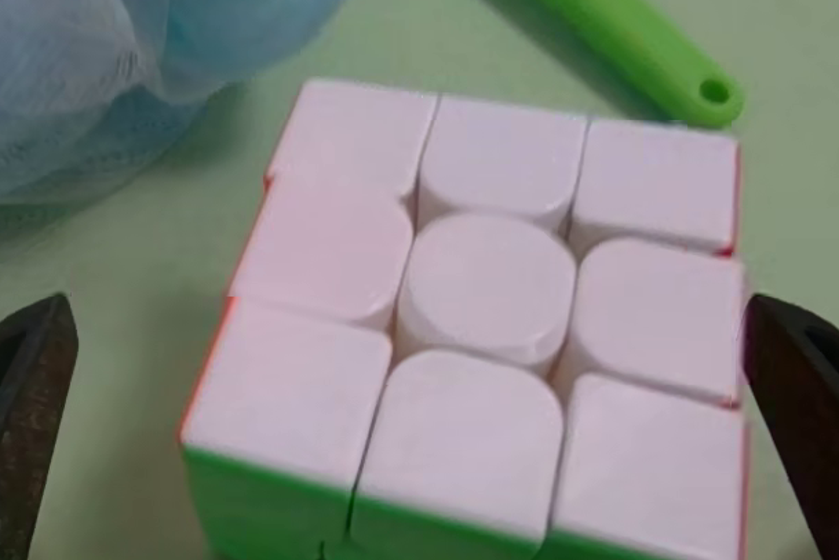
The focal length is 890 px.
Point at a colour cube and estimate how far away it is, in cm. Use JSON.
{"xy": [466, 422], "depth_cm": 9.1}
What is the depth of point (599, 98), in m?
0.186
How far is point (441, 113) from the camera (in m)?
0.110
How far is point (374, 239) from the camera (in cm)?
10.2
